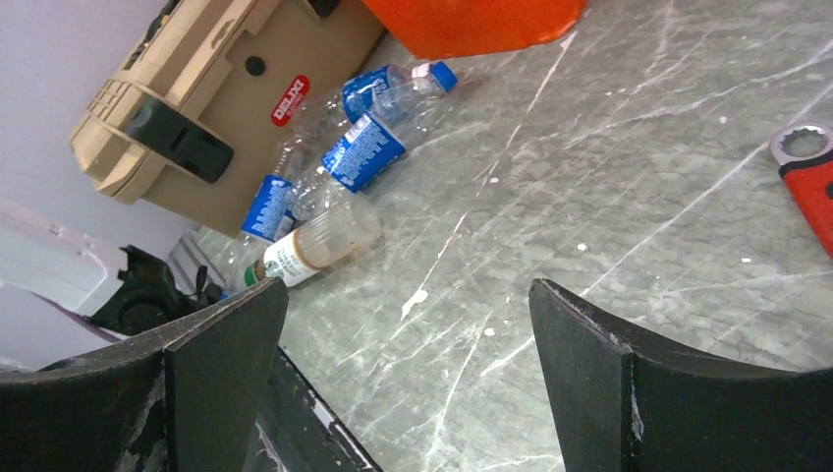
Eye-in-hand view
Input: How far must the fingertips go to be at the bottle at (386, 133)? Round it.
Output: 0.33 meters
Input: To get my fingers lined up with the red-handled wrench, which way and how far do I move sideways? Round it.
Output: Right: 0.24 meters
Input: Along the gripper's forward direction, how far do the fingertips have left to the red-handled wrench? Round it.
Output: 0.13 meters
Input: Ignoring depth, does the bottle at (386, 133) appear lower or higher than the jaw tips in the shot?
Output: Higher
